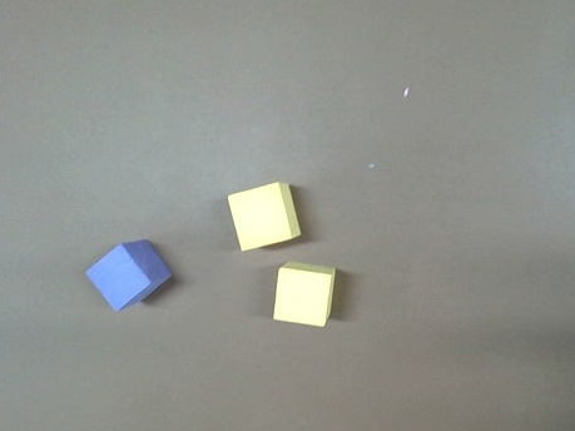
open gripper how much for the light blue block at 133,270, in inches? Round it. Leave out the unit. 3
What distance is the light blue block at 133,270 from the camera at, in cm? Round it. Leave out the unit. 57
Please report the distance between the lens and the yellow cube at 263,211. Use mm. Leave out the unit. 539
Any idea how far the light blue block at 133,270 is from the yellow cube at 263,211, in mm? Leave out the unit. 172
